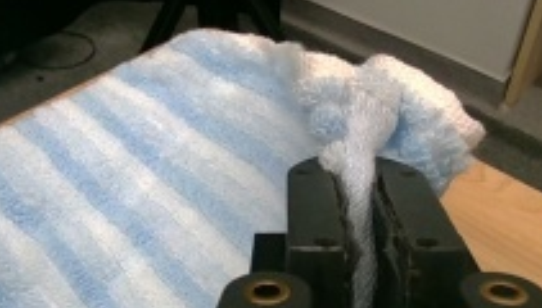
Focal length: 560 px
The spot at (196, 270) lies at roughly 5.4 inches from the camera.
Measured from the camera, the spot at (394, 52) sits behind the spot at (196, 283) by 55.4 inches.
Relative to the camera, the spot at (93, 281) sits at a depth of 5.5 inches.
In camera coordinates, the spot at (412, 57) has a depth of 59.4 inches.
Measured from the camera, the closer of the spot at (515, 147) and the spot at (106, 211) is the spot at (106, 211).
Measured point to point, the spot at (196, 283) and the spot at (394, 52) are 58.5 inches apart.
